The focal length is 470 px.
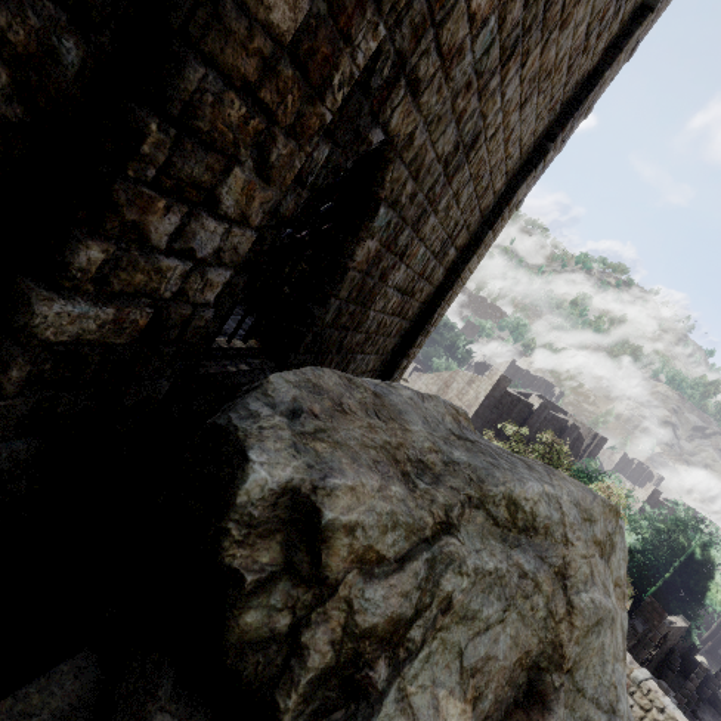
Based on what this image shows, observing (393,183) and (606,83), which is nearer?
(393,183)

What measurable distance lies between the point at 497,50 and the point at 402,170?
1.94m

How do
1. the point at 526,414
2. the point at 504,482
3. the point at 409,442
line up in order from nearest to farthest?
the point at 409,442 < the point at 504,482 < the point at 526,414

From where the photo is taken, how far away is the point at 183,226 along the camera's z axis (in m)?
2.76

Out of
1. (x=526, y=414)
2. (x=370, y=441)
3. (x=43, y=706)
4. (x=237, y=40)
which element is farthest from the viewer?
(x=526, y=414)

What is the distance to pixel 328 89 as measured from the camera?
3007 mm

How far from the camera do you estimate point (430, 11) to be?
3962 mm

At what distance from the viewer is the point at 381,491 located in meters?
3.23

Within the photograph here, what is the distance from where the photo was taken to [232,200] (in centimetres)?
296

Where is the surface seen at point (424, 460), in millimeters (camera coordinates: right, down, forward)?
(544, 830, 4025)

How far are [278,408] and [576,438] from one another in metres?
44.3

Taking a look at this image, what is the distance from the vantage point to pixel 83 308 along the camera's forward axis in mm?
2527

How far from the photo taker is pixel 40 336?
95.4 inches

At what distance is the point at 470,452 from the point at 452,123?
4.24 metres

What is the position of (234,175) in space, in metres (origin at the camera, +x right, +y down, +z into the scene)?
(-0.77, -1.13, 2.82)

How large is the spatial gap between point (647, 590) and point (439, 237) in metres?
42.5

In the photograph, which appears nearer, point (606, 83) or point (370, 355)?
point (370, 355)

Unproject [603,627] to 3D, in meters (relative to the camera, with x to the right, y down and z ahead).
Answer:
(2.62, 2.86, 5.24)

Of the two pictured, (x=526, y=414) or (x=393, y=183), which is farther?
(x=526, y=414)

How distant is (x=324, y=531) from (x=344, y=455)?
0.51 m

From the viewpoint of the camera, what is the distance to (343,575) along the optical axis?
287cm

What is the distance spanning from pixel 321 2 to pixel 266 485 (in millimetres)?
2688

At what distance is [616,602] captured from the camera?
21.0 ft
